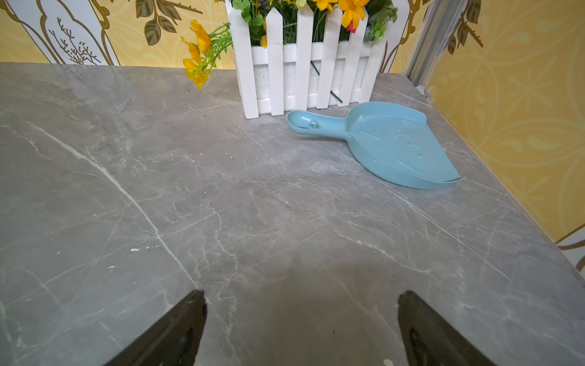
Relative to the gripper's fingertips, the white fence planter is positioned 0.025 m to the left, 0.076 m up and 0.241 m forward.
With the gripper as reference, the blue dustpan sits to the right.
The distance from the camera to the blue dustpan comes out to 0.273 m.
